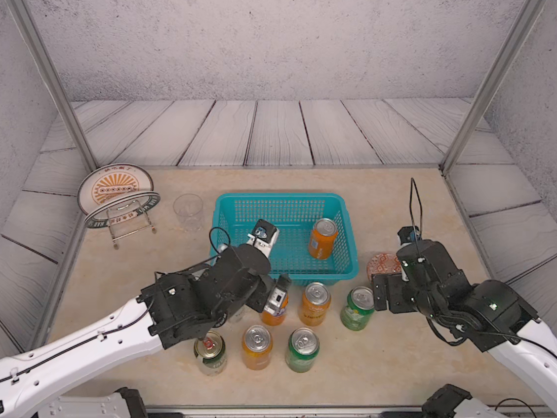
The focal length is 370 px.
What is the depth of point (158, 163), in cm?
126.9
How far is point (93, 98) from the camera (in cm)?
106.9
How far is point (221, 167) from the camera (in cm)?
126.7
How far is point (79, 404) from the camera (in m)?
0.554
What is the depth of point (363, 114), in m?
1.118
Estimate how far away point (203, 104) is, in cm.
108.5
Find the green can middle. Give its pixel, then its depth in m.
(356, 313), 0.816 m
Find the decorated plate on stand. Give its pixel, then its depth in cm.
(105, 186), 98.5 cm
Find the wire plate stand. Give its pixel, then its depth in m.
(125, 217), 1.052 m
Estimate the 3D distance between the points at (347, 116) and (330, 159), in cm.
18.1
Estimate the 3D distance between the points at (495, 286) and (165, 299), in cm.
43.6
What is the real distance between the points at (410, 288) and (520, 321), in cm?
17.5
